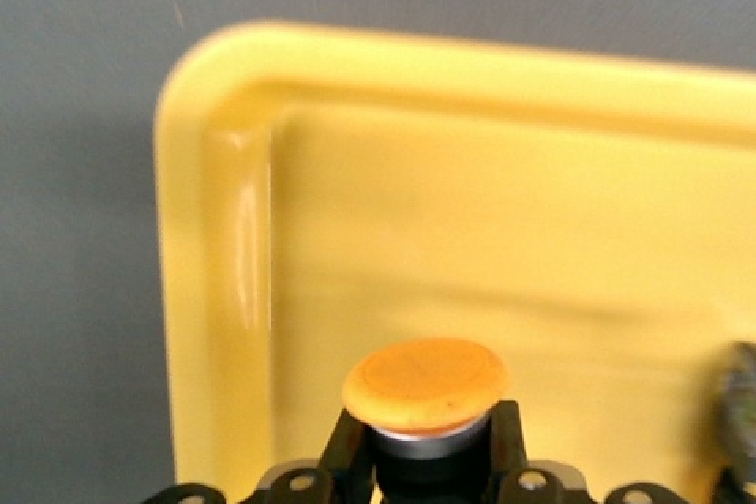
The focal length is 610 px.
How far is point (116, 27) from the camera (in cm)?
20.3
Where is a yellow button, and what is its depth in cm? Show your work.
Position in the image: (425, 387)
Edges: (344, 387), (505, 387)
Span in the image = 505 - 344 = 161 px
Physical span ≈ 3.7 cm
Depth = focal length · physical span / span in the image = 610 · 3.7 / 161 = 14.0 cm
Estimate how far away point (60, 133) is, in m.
0.21
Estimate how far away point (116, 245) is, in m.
0.23
